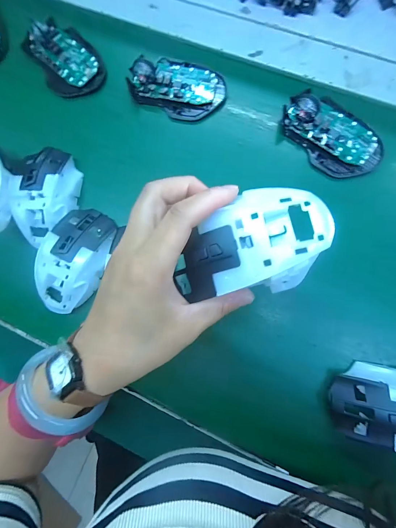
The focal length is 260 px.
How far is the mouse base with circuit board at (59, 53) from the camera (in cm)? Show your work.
Edges: (35, 21), (86, 96)
Physical size: about 11.4 cm
Apparent size = sqrt((86 - 35)^2 + (96 - 21)^2) = 91 px
Distance from the camera = focal length * physical size / apparent size = 260 * 11.4 / 91 = 32.6 cm
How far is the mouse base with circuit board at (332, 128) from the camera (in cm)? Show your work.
Edges: (283, 106), (374, 168)
Physical size: about 12.3 cm
Apparent size = sqrt((374 - 283)^2 + (168 - 106)^2) = 110 px
Distance from the camera = focal length * physical size / apparent size = 260 * 12.3 / 110 = 29.1 cm
